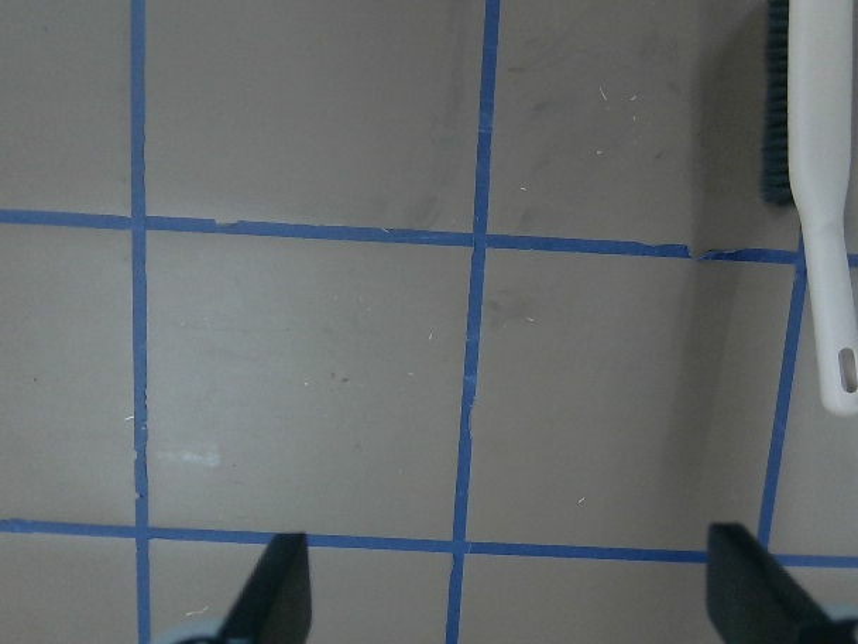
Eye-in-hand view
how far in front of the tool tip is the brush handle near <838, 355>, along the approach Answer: 248 millimeters.
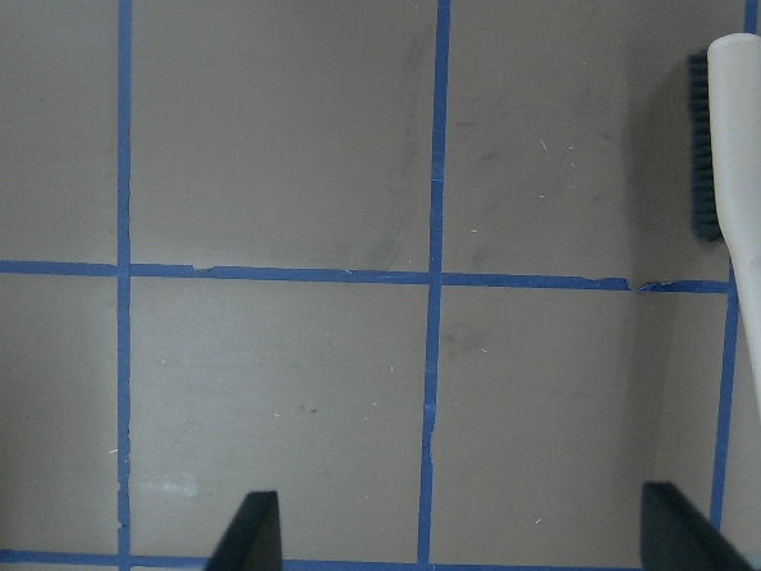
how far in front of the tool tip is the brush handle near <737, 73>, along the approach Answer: 265 millimeters.
